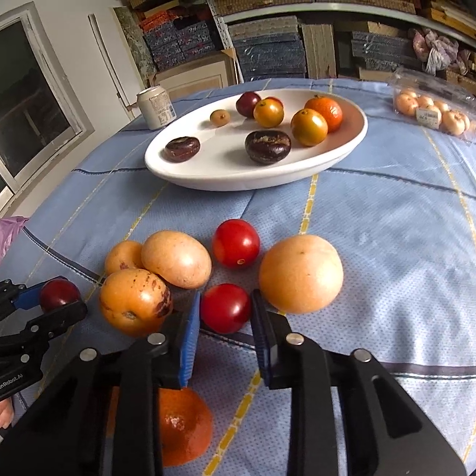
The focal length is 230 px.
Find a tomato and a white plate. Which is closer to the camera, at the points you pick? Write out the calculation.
Tomato: at (224, 309), depth ≈ 11.0 cm
White plate: at (222, 166), depth ≈ 22.5 cm
Comparison: 11.0 < 22.5
Answer: tomato
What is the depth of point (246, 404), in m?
0.094
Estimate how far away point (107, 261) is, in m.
0.153
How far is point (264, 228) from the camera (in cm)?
16.4
